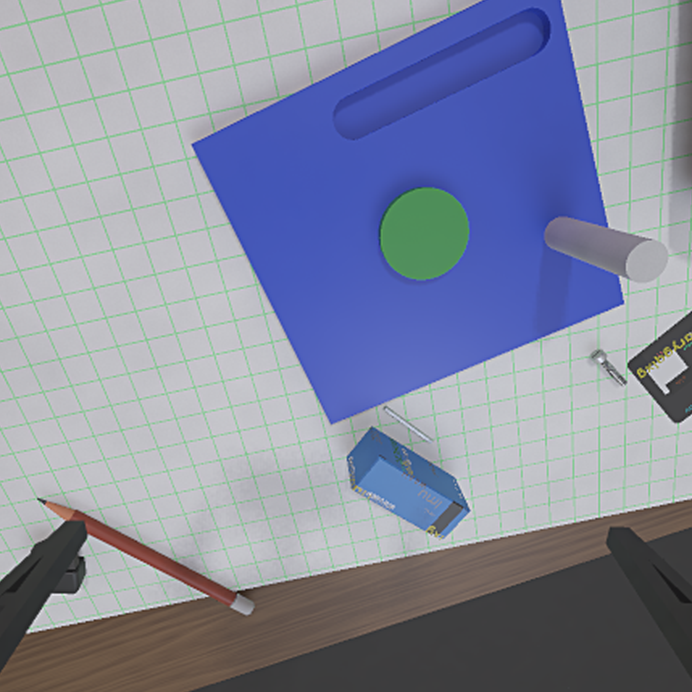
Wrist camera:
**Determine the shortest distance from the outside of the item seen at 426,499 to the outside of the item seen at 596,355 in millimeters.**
97 millimetres

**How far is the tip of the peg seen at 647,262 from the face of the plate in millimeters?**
68 millimetres

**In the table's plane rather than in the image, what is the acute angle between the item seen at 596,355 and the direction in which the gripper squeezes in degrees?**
43°

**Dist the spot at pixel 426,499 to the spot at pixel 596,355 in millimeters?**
116 millimetres

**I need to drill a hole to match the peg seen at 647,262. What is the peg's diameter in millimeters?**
15 millimetres

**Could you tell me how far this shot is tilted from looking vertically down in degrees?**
20°

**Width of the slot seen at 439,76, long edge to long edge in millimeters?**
17 millimetres

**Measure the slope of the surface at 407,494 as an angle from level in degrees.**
0°

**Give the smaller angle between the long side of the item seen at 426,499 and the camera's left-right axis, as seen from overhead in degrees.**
36°

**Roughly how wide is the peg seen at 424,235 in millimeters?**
40 millimetres

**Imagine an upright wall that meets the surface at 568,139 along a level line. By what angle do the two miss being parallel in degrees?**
90°

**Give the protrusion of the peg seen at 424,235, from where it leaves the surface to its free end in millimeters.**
7 millimetres

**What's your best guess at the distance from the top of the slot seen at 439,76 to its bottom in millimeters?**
7 millimetres

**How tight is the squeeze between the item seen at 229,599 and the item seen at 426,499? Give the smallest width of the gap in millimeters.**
117 millimetres

